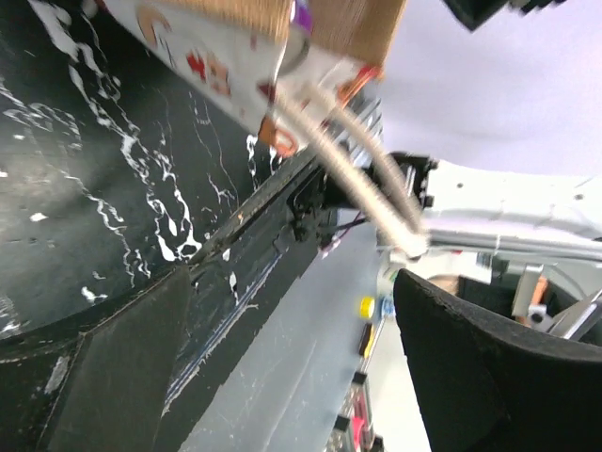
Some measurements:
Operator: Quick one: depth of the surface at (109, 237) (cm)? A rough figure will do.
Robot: It's about 24cm away.
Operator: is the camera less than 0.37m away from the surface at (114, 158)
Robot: yes
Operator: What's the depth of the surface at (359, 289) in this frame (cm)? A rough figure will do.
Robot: About 76cm.
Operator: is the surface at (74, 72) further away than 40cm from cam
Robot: no
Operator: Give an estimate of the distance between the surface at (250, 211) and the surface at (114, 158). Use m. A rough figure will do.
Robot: Roughly 0.17m.
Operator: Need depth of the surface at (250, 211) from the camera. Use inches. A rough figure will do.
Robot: It's 15in away.
